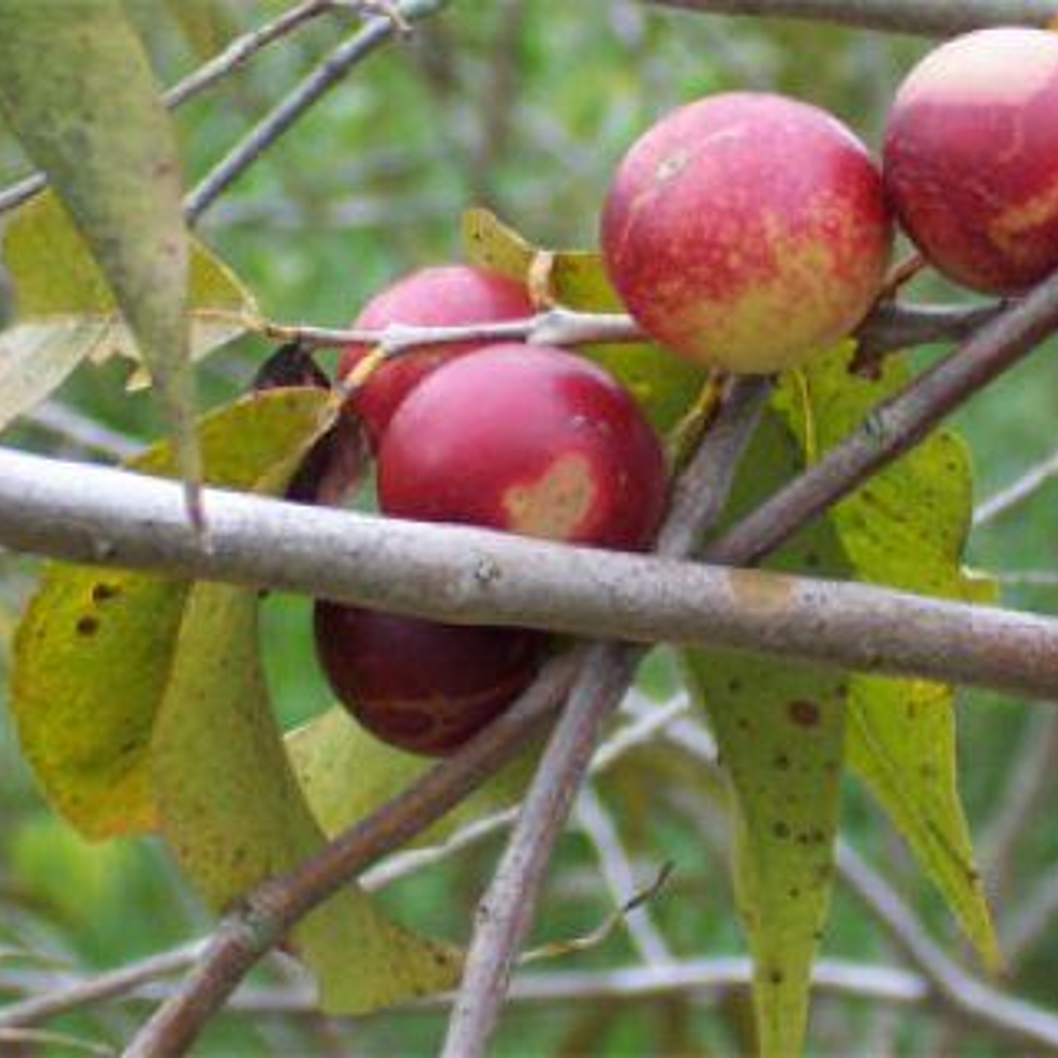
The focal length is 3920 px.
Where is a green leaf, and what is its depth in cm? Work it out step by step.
Pixel: (924, 563)
Opposite edges: (844, 345), (983, 960)
Size in the image = √((983 − 844)² + (960 − 345)²) = 631 px
Actual size ≈ 5.4 cm
Distance from the camera = focal length × actual size ÷ size in the image = 3920 × 5.4 ÷ 631 = 33.5 cm
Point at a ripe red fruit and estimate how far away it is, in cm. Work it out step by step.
Pixel: (745, 233)
Opposite edges: (603, 236), (887, 226)
Size in the image = √((887 − 603)² + (236 − 226)²) = 284 px
Actual size ≈ 2.2 cm
Distance from the camera = focal length × actual size ÷ size in the image = 3920 × 2.2 ÷ 284 = 30.4 cm
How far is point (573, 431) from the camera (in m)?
0.310
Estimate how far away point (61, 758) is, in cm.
32.7
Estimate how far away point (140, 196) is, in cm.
25.4
